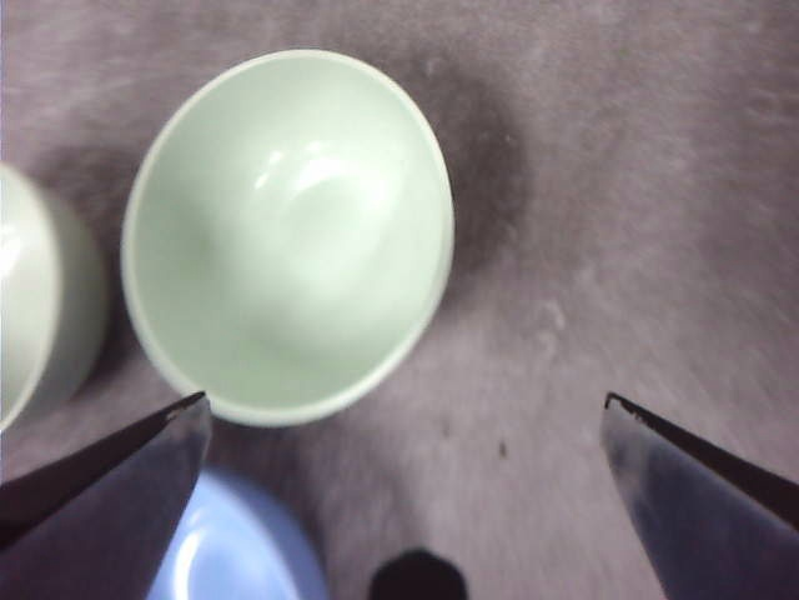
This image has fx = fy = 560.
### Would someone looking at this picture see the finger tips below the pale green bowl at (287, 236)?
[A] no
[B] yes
B

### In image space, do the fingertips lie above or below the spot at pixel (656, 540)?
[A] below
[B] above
B

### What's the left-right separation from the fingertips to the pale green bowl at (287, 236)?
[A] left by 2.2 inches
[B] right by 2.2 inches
A

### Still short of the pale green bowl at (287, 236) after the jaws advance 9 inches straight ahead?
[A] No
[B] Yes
A

